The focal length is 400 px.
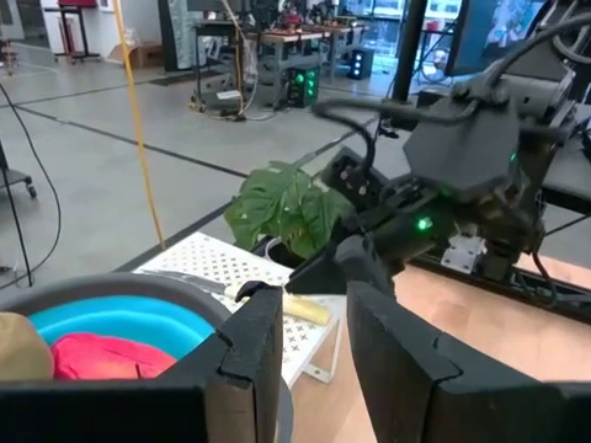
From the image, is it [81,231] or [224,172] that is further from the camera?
[224,172]

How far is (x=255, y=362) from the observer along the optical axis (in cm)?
6.3

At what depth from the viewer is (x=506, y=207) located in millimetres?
293

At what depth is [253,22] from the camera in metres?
4.524

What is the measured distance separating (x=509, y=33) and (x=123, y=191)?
2.456m

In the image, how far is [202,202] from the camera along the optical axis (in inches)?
105.86

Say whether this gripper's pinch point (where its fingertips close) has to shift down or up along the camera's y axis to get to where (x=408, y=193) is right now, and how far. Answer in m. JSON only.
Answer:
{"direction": "up", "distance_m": 0.042}

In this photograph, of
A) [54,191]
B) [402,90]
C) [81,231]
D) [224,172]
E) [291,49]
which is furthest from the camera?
[291,49]

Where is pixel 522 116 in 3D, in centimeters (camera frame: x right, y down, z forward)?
(17.1, -8.0, 30.9)

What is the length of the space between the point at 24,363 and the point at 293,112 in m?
4.789

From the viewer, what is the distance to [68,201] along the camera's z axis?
2.569 meters

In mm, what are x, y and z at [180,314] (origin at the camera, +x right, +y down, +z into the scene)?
(-85, 69, 290)

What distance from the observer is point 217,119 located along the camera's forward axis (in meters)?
4.366

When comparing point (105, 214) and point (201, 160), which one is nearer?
point (105, 214)

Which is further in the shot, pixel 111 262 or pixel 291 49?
pixel 291 49

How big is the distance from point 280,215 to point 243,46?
4.650m

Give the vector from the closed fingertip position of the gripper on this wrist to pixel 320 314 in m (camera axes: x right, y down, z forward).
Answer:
(0.020, 0.072, 0.286)

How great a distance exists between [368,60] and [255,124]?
7.799 feet

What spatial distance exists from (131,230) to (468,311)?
2103mm

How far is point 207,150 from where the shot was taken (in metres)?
3.559

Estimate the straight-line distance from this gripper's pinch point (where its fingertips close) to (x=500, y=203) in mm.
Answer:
222

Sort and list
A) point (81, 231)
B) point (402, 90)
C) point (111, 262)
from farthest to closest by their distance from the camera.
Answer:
point (81, 231)
point (111, 262)
point (402, 90)

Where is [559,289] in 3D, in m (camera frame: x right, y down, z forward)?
(0.432, 0.112, 0.669)

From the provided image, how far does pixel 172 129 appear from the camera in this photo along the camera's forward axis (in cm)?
398.6

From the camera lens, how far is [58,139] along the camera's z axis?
356.6 cm

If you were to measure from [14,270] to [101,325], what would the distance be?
2.103 m

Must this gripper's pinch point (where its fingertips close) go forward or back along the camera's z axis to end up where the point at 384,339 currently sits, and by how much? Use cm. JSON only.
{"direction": "back", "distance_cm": 3.2}
